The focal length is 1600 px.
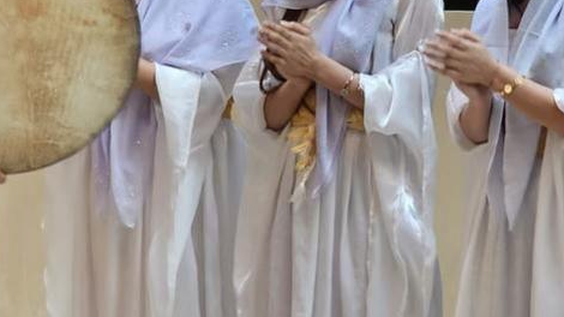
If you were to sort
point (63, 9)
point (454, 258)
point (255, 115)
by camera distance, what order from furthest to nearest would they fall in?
point (454, 258)
point (255, 115)
point (63, 9)

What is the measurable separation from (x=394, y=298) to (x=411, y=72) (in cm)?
61

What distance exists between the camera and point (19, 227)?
6134 mm

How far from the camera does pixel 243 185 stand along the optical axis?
479 cm

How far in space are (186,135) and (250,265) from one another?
0.43 metres

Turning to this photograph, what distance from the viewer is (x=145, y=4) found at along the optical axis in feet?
15.1

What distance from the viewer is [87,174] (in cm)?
473

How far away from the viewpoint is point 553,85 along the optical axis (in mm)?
4075

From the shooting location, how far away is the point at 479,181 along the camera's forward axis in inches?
166

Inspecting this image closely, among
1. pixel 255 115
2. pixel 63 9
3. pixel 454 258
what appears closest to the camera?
pixel 63 9

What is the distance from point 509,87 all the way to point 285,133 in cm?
71

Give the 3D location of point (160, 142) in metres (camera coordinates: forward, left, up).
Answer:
(4.65, 0.35, 0.05)

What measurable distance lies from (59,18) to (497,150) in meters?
1.21

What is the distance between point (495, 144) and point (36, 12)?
4.13 feet

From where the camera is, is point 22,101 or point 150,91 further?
point 150,91

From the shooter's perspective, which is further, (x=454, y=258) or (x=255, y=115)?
(x=454, y=258)

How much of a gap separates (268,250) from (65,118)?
0.91 meters

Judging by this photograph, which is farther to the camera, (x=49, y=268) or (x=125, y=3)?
(x=49, y=268)

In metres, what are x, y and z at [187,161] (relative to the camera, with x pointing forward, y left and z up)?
(4.61, 0.27, -0.01)

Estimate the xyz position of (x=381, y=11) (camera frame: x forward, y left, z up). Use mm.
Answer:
(4254, -265, 393)

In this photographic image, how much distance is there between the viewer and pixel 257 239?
4.43 meters

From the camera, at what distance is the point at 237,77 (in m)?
4.70

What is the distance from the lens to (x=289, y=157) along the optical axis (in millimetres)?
4372
